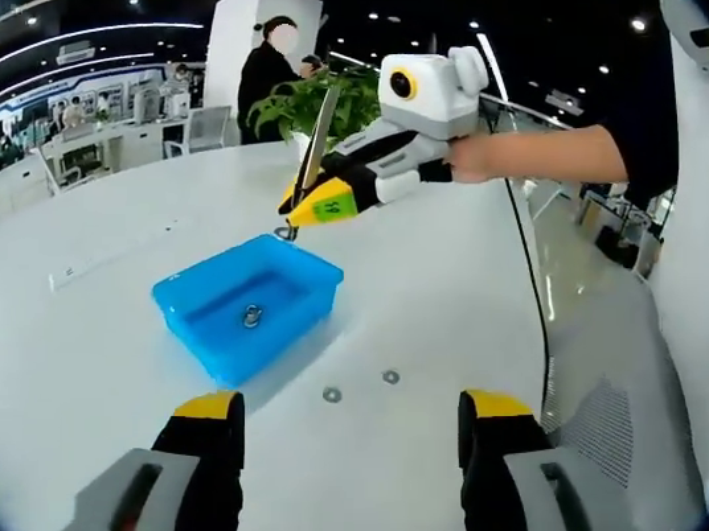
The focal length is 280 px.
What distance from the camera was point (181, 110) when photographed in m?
2.489

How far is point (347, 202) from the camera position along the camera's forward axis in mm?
191

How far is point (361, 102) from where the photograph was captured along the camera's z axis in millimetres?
603

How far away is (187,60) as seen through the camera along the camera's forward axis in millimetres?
3468

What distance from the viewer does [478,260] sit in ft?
1.623

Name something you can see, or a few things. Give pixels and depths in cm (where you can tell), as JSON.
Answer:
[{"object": "potted plant", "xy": [319, 98]}, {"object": "person", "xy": [266, 75]}, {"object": "container", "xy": [222, 296], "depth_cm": 29.6}]

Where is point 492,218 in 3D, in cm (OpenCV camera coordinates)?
(41.6, -14.2, 76.2)

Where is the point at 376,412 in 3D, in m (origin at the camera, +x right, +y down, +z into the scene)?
(0.019, 0.125, 0.214)

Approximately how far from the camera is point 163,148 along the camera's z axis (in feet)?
6.411

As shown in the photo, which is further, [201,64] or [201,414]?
[201,64]

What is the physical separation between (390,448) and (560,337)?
0.308m

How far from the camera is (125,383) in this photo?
0.171 metres

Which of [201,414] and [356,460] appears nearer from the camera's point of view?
[201,414]

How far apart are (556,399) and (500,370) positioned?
9.5cm

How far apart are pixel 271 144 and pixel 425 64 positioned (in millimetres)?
1178

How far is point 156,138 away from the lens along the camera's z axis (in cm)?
184.6

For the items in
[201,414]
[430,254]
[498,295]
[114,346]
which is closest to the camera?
[201,414]

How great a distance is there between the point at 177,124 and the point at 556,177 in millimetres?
2831
